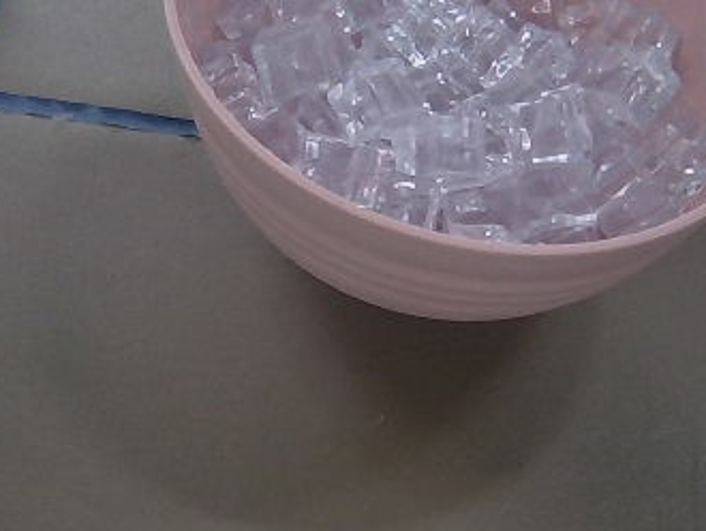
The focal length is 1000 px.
Operator: Work out which of the surface at (317, 264) and the surface at (615, 73) is closer to the camera.
A) the surface at (615, 73)
B) the surface at (317, 264)
Robot: B
Operator: How far does the surface at (535, 450) lie from the point of view of this shot?
A) 344 millimeters
B) 620 millimeters
Robot: A
Operator: As seen in the photo, which lies farther from the camera: the surface at (266, 382) or the surface at (540, 16)?
A) the surface at (266, 382)
B) the surface at (540, 16)
Robot: B
Operator: distance the surface at (315, 350) and the surface at (266, 382)
A) 11 millimeters
B) 22 millimeters
Robot: B
Operator: Where along the depth axis is the surface at (315, 350), counting from the camera?
A) 353 millimeters
B) 746 millimeters
Robot: A
Operator: Checking: how far is the surface at (508, 46) from my camera right now?
A) 1058 millimeters
B) 366 millimeters
C) 623 millimeters
Robot: B
Operator: Please estimate how far the surface at (317, 264) lies from the surface at (535, 450).
A) 103 millimeters
B) 49 millimeters
Robot: A
Operator: Could you work out the distance between the surface at (615, 73) and the surface at (540, 16)?
A) 51 millimeters
B) 107 millimeters
Robot: A
